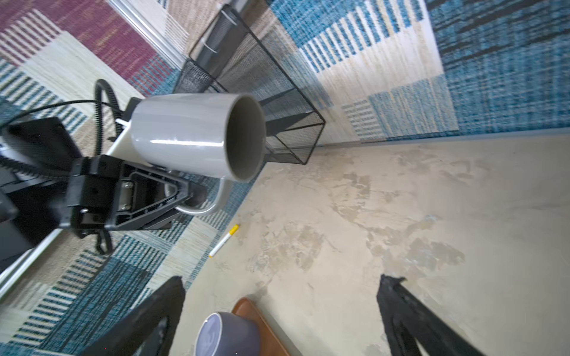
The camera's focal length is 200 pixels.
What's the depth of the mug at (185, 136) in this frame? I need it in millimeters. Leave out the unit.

174

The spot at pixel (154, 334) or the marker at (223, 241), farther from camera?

marker at (223, 241)

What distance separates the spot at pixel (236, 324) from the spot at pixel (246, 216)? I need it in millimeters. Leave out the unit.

338

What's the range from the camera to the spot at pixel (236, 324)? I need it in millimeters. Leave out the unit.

364

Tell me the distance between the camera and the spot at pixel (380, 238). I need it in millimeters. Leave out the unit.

334

